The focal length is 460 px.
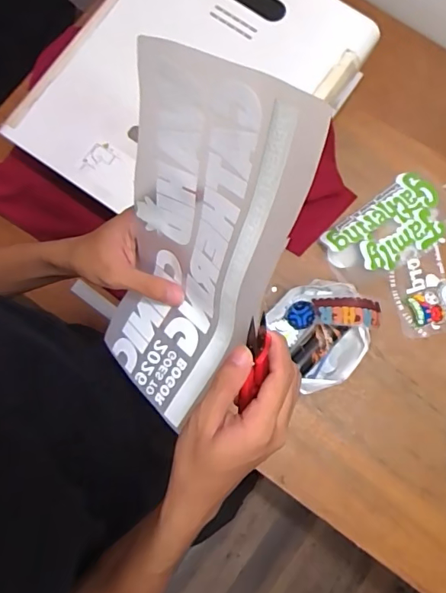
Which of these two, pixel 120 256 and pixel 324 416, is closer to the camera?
pixel 120 256

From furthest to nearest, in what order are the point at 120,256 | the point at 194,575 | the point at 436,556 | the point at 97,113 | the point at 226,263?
the point at 194,575 > the point at 436,556 > the point at 97,113 > the point at 120,256 > the point at 226,263

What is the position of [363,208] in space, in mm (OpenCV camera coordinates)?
(265, -166, 861)

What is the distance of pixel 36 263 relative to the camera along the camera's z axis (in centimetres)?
43.3

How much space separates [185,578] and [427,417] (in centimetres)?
113.5

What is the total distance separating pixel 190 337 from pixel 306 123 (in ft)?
0.653

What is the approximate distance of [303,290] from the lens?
2.723 ft

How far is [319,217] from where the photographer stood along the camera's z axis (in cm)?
87.1

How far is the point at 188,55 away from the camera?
0.861 ft

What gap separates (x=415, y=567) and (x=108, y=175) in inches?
32.54

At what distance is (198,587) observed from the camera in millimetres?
1531

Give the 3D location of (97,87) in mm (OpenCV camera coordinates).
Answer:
(-197, -329, 710)

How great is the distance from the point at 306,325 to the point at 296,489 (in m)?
0.284

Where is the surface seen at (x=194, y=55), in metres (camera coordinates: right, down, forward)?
(-0.016, -0.139, 0.261)

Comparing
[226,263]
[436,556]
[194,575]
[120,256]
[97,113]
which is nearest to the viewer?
[226,263]

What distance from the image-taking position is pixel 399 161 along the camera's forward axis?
0.892 m

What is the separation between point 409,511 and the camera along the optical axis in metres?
0.799

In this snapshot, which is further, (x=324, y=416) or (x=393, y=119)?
(x=393, y=119)

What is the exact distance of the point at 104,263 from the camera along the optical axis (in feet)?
1.255

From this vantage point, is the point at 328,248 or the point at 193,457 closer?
the point at 193,457

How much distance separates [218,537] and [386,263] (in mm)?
1177

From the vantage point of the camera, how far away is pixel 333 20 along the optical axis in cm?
74.0

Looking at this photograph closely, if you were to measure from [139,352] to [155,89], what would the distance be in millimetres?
216
